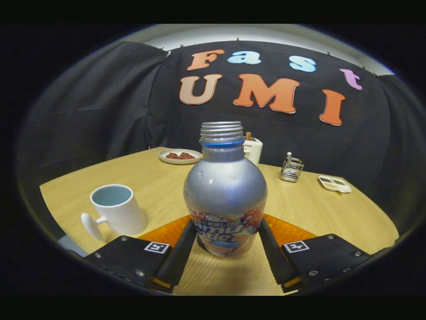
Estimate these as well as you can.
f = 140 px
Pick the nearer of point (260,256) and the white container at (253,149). Point (260,256).
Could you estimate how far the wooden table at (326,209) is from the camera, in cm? 29.6 cm.
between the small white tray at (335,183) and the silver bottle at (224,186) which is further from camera The small white tray.
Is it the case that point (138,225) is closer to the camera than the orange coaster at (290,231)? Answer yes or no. No.
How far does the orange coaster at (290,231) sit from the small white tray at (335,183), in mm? 589 mm.
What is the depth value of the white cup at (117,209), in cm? 15.2 cm.
